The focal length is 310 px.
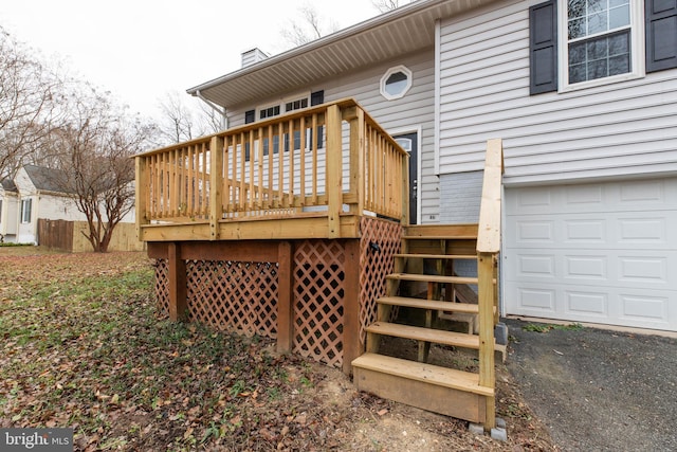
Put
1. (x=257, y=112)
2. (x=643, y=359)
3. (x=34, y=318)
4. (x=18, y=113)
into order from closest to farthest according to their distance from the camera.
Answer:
(x=643, y=359) → (x=34, y=318) → (x=257, y=112) → (x=18, y=113)

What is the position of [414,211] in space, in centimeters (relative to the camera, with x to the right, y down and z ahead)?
(132, -26, 546)

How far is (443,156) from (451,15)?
213cm

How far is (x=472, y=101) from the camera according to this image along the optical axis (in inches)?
182

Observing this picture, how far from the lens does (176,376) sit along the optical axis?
2705 millimetres

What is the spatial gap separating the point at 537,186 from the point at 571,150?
0.59 metres

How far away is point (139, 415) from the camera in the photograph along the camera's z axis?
2.24 metres

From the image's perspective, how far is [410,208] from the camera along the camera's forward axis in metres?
5.50

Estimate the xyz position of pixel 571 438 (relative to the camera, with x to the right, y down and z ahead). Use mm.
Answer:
(1475, 1345, 1980)

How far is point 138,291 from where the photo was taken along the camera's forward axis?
5.09 meters

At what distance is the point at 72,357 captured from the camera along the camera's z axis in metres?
3.01

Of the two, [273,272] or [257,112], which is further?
[257,112]

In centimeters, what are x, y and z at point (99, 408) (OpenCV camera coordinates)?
(-176, 134, 231)

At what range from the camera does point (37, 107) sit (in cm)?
957

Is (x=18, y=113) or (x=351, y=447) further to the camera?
(x=18, y=113)

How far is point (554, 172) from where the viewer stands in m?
4.09

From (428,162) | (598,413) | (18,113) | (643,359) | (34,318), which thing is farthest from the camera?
(18,113)

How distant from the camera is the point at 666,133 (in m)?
3.57

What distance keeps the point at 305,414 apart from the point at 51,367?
8.05 ft

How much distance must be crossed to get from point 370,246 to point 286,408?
4.67ft

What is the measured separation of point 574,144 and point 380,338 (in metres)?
3.52

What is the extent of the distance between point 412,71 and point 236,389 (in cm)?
553

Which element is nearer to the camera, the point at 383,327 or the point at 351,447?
the point at 351,447
